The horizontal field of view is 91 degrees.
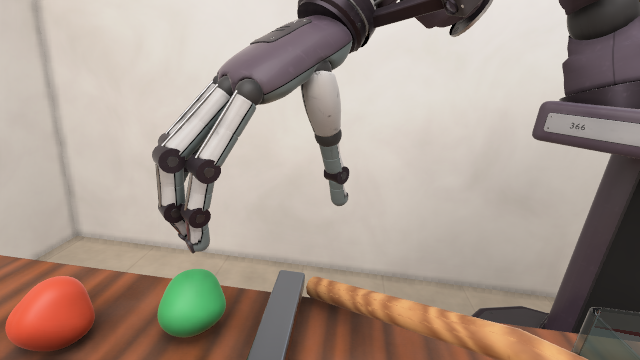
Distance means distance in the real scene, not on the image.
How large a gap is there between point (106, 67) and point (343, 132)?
110.2 cm

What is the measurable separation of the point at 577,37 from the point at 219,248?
159.6 centimetres

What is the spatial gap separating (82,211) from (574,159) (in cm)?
237.2

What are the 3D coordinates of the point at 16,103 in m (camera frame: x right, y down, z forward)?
(-1.277, -0.322, 1.329)

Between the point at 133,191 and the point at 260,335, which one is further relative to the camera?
the point at 133,191

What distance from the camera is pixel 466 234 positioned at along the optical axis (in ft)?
4.914

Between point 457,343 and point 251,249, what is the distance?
1.530 metres

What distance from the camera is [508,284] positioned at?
1.558 metres

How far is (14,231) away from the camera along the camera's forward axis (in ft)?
4.528

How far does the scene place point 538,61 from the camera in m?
1.244

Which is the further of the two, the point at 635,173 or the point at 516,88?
the point at 516,88

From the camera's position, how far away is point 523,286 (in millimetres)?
1553

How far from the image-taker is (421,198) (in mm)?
1464

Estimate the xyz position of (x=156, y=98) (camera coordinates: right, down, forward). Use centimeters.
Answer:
(-74.4, -37.1, 143.8)

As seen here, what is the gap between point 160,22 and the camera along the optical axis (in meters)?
1.335

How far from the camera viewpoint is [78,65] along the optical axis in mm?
1425

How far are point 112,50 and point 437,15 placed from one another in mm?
1569

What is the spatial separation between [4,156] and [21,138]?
0.103 metres

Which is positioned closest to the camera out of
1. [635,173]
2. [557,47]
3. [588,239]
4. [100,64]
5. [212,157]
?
[212,157]

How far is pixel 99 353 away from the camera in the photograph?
0.226 metres

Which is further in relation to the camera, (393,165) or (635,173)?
(393,165)

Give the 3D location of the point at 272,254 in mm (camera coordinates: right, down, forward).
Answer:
(-246, 386, 1635)

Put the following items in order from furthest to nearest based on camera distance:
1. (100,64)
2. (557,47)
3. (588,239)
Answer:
(100,64)
(557,47)
(588,239)
